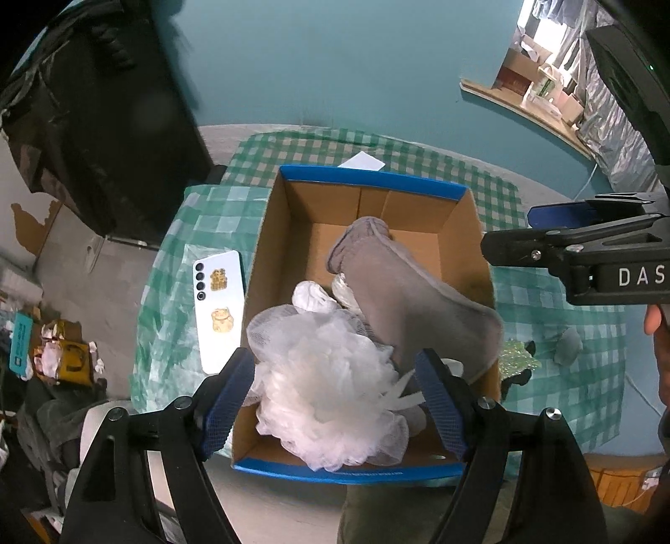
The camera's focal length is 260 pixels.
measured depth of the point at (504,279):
33.9 cm.
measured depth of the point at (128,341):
94.1 cm.
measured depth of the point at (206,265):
32.9 cm.
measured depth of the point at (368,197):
30.1 cm.
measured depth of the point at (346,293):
27.7 cm.
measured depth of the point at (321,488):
51.1 cm.
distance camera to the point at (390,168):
81.9 cm.
